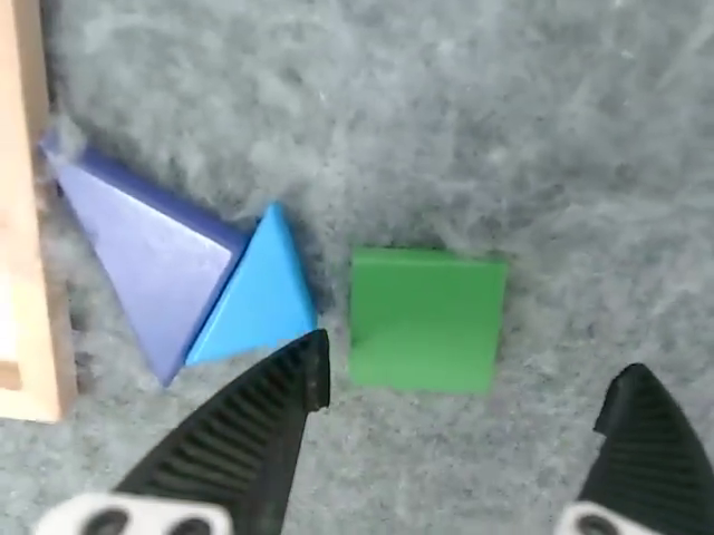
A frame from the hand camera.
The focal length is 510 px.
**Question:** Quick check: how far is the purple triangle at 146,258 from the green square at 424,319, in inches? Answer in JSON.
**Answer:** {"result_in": 2.7}

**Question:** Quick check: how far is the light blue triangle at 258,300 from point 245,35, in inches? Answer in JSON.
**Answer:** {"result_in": 2.3}

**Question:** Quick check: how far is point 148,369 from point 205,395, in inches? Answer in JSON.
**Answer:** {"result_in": 0.7}

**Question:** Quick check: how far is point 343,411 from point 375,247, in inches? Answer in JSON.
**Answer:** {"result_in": 2.1}

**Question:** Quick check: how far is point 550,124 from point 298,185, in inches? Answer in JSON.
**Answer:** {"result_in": 2.3}

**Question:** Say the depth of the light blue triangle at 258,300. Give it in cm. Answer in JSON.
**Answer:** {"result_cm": 12.3}

